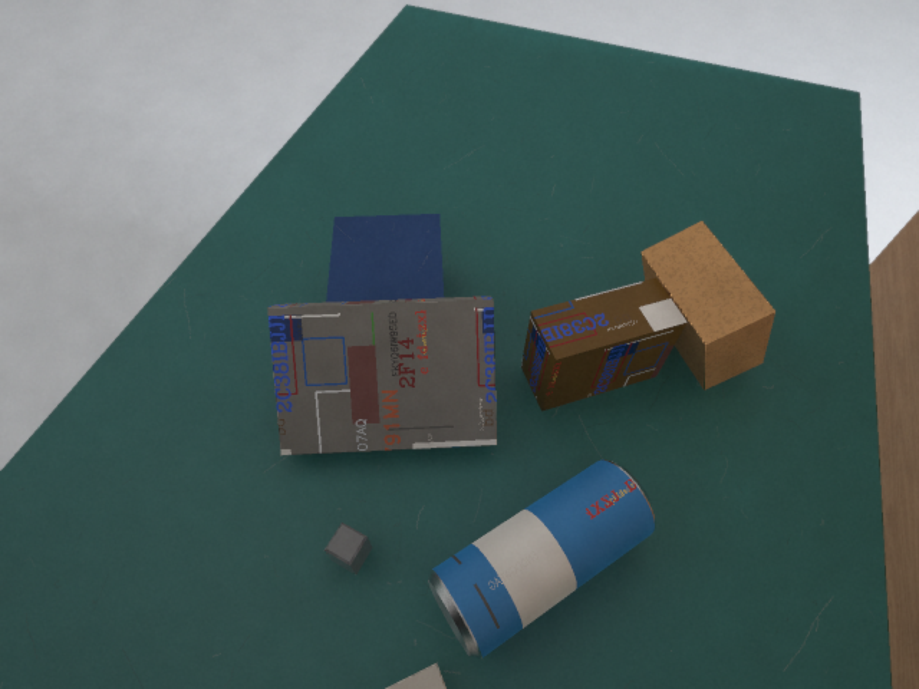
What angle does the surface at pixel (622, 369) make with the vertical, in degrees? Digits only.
0

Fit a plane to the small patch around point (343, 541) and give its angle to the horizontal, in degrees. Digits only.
0

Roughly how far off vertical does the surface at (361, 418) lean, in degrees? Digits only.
46

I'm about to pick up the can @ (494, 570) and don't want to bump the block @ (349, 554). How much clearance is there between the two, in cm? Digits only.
4.3

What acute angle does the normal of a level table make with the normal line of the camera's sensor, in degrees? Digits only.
34

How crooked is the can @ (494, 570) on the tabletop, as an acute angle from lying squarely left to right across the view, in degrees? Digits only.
32

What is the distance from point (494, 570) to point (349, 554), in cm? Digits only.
8.9

